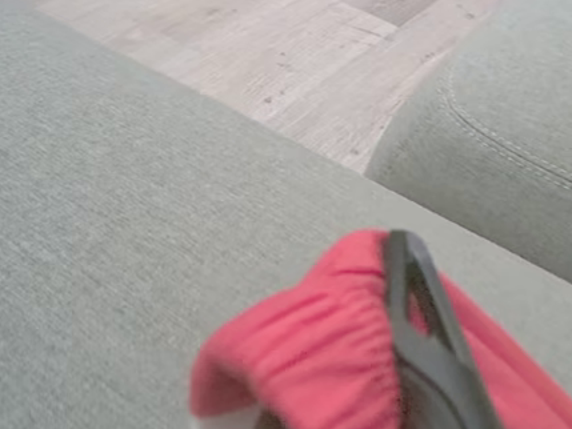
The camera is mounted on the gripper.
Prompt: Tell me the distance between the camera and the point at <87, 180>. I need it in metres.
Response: 0.298 m

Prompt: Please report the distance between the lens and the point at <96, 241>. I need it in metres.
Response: 0.271 m

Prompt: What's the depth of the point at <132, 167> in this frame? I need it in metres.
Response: 0.307 m

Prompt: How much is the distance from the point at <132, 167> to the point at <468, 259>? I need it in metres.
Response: 0.156 m

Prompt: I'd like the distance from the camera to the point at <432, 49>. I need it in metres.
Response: 1.084 m

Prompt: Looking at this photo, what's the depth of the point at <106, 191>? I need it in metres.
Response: 0.293 m

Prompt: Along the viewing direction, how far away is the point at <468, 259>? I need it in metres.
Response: 0.285 m

